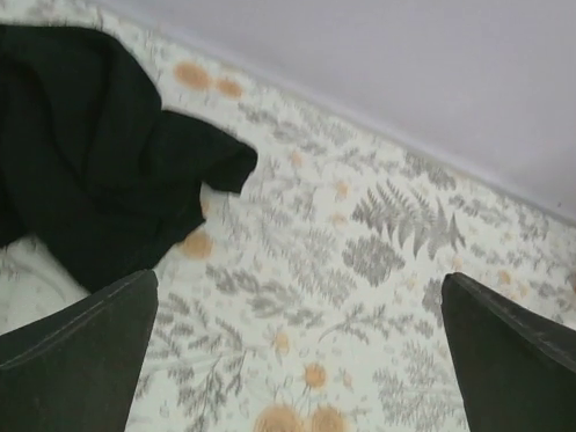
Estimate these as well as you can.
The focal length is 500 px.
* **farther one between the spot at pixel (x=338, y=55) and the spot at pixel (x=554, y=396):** the spot at pixel (x=338, y=55)
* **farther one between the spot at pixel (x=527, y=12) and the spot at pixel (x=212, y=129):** the spot at pixel (x=527, y=12)
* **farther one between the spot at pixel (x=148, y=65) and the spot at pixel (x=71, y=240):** the spot at pixel (x=148, y=65)
